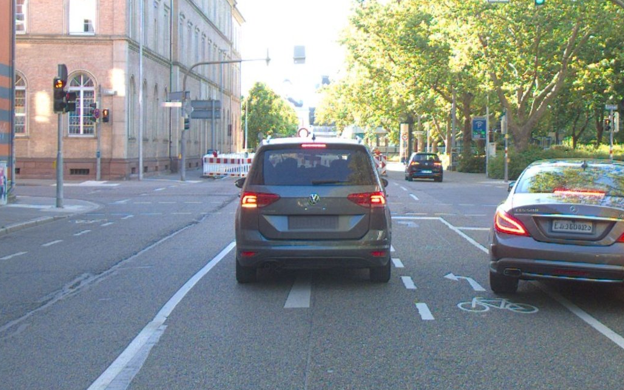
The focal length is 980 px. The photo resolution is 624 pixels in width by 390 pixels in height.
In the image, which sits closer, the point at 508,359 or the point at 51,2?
the point at 508,359

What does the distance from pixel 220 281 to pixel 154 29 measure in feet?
131

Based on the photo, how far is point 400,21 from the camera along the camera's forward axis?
2793 inches

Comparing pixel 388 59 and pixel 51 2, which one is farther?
pixel 388 59

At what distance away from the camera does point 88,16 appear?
1699 inches

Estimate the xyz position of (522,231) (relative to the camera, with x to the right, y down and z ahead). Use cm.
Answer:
(206, 34, 954)

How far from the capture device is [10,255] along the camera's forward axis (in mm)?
14848

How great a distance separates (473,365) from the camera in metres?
6.99

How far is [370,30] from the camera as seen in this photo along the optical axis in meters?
68.6

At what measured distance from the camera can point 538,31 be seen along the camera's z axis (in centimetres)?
5314

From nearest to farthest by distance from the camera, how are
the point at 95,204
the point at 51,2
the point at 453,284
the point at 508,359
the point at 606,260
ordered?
the point at 508,359 → the point at 606,260 → the point at 453,284 → the point at 95,204 → the point at 51,2

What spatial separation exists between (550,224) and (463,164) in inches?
2244

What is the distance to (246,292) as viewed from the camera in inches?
416

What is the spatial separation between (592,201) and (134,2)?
38.6 m

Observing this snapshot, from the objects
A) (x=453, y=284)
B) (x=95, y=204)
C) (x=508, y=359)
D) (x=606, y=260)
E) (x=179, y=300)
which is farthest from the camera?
(x=95, y=204)

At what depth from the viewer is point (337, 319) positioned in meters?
8.88

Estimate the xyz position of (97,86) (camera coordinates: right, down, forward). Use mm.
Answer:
(-9358, -4527, 43078)

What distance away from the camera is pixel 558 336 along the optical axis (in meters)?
8.25

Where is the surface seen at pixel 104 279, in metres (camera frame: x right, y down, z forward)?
(-2.50, 0.97, 12.02)

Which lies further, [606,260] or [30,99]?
[30,99]

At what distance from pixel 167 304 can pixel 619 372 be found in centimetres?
470

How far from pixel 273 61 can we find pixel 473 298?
37544 mm

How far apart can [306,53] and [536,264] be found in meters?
37.7
